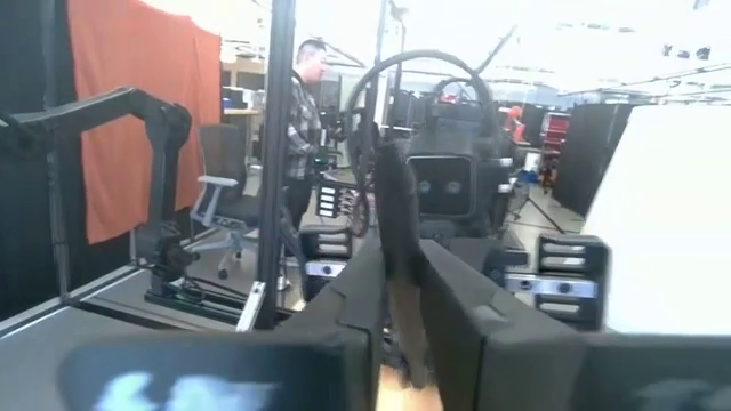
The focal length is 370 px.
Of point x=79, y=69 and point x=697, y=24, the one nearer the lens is point x=79, y=69.
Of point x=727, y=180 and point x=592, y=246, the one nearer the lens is point x=592, y=246.
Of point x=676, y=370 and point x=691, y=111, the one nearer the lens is point x=676, y=370.
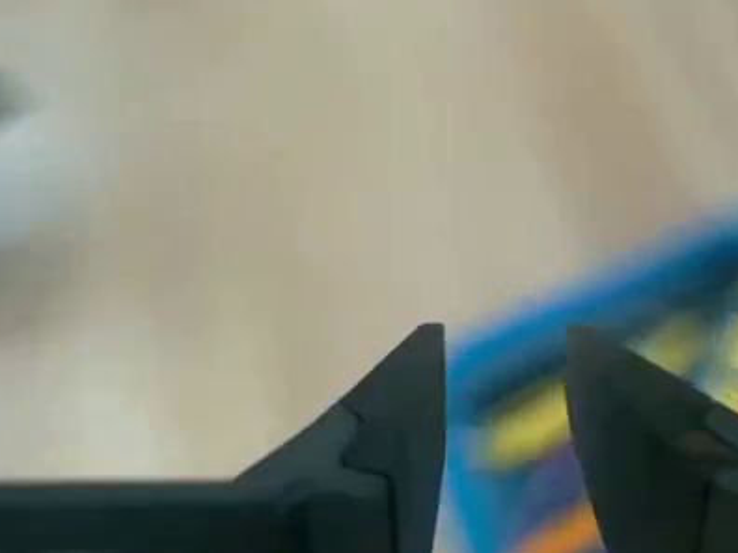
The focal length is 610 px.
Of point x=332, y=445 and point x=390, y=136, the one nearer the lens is point x=332, y=445.
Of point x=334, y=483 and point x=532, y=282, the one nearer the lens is point x=334, y=483.
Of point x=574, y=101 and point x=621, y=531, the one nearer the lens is point x=621, y=531.
